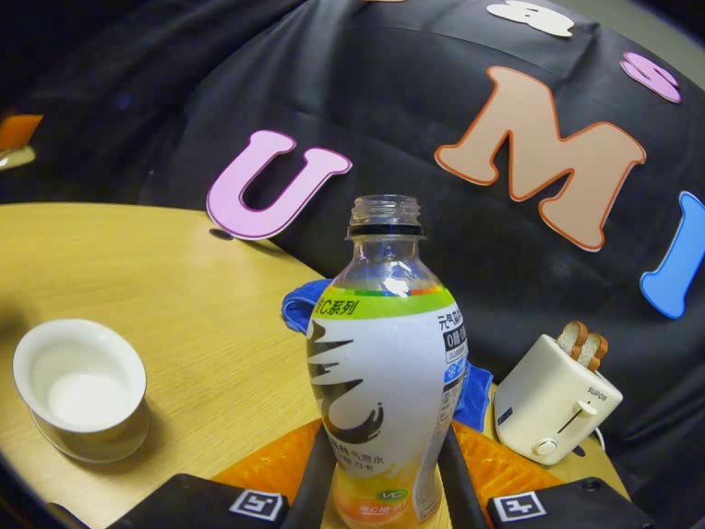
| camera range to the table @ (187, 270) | 0.41 m. |
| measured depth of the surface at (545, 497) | 0.05 m. |
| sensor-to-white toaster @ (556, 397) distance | 0.27 m. |
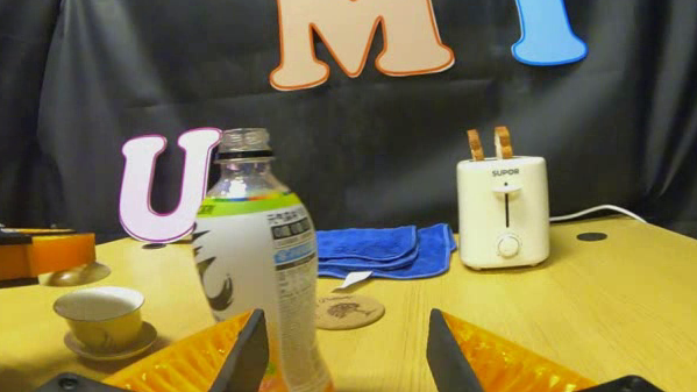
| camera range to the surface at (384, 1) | 0.65 m. |
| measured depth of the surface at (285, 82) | 0.71 m. |
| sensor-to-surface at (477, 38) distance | 0.65 m. |
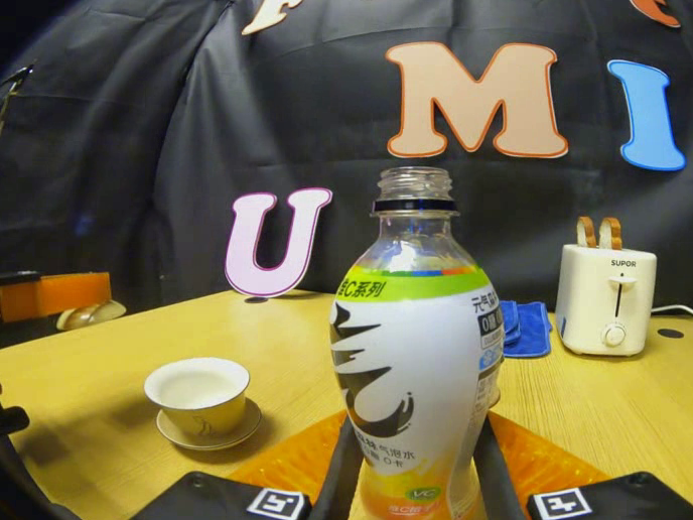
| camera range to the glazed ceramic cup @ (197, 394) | 0.25 m. |
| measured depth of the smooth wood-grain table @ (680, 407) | 0.16 m. |
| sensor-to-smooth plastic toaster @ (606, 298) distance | 0.32 m. |
